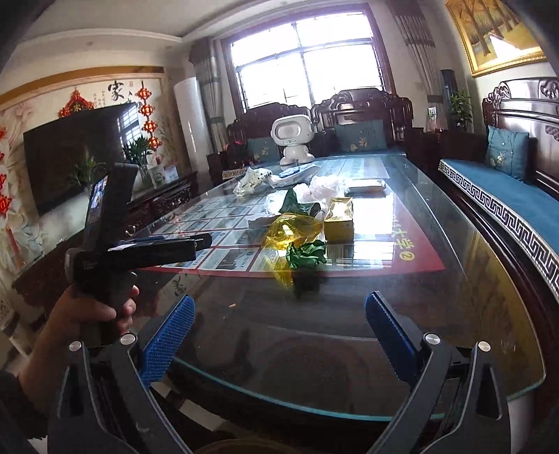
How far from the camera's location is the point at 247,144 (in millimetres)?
2390

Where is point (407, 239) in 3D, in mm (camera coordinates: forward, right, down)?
(315, 219, 8)

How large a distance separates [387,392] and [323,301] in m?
0.134

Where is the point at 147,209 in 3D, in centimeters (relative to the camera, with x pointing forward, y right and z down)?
(147.1, -103.4, -20.3)

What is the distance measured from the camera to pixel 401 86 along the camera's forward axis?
5.258 feet

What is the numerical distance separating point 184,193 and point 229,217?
1.473 m

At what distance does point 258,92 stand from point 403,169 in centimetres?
234.6

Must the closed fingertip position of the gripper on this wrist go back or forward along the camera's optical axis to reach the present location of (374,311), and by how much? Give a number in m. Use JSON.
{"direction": "back", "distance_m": 0.032}

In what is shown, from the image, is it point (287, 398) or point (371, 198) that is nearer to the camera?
point (287, 398)

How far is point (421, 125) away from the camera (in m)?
1.698

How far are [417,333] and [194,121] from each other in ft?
9.582

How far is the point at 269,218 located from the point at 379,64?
2454 millimetres

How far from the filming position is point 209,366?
0.182m

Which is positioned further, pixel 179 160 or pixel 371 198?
pixel 179 160

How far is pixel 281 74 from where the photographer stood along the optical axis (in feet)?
6.931

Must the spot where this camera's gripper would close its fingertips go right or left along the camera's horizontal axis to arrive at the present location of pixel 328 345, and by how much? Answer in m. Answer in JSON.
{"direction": "right", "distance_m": 0.048}

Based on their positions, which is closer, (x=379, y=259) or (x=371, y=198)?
(x=379, y=259)

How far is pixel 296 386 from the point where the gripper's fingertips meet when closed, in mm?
99

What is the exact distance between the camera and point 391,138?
1829 mm

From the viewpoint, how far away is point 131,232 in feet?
4.367

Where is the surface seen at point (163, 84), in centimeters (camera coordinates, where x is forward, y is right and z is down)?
(207.5, -156.8, -205.0)

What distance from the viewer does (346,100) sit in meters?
1.877

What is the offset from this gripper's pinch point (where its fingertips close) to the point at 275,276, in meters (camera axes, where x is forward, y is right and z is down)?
(0.179, -0.006, 0.024)

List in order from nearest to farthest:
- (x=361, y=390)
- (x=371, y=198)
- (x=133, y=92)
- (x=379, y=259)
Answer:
(x=361, y=390), (x=379, y=259), (x=371, y=198), (x=133, y=92)

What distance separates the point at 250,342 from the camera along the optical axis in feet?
0.682

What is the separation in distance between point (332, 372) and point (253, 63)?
10.186 feet

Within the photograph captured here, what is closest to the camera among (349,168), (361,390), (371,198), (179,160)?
(361,390)
